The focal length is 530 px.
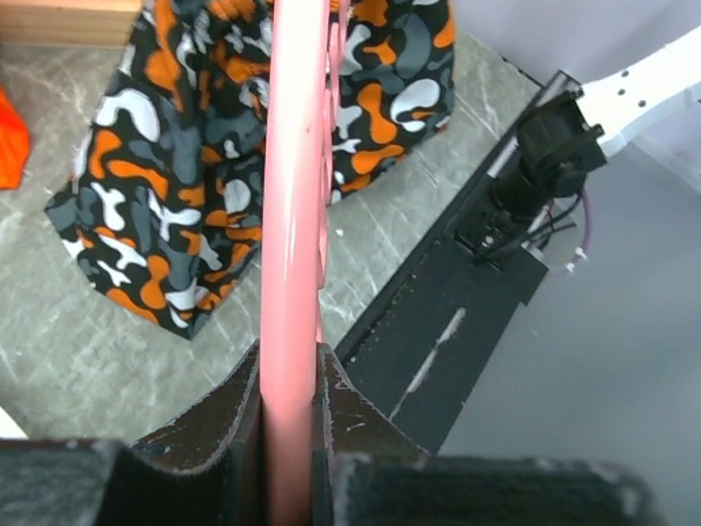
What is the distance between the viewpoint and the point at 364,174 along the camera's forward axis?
0.543 metres

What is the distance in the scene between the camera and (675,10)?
70.9 cm

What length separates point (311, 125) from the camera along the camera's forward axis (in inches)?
4.05

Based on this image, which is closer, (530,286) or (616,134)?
(616,134)

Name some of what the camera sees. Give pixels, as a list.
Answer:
- hanger (293, 163)

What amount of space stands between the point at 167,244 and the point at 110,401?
0.144m

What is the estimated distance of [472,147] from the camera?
0.703 meters

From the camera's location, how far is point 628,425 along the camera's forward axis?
569 mm

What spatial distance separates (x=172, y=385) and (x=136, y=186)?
0.567ft

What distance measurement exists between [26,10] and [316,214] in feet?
1.964

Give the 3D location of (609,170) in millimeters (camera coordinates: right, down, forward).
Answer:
(356, -127, 757)

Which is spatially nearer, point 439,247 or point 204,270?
point 204,270

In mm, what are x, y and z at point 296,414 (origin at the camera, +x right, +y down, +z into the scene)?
(-10, 27, 94)

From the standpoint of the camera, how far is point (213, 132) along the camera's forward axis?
41.3cm

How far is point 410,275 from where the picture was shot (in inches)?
22.78

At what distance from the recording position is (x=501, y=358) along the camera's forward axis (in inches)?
22.10

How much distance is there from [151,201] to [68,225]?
0.396ft

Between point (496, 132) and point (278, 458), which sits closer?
point (278, 458)
